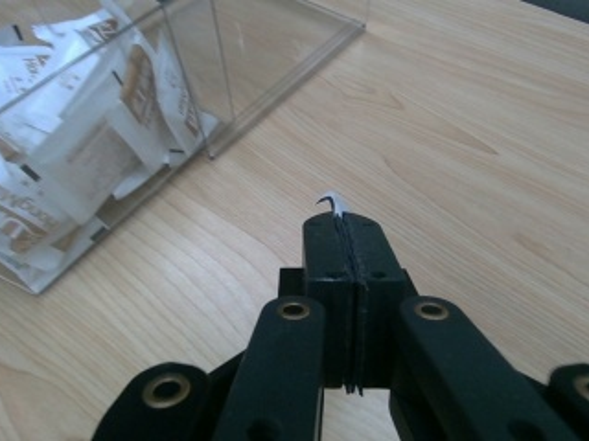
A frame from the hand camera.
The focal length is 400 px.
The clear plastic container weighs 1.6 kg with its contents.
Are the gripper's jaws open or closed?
Closed.
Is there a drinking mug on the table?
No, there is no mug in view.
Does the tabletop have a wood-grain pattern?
Yes, it does.
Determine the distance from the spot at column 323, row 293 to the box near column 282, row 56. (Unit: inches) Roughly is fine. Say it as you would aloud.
eleven inches
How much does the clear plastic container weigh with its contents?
1.6 kg
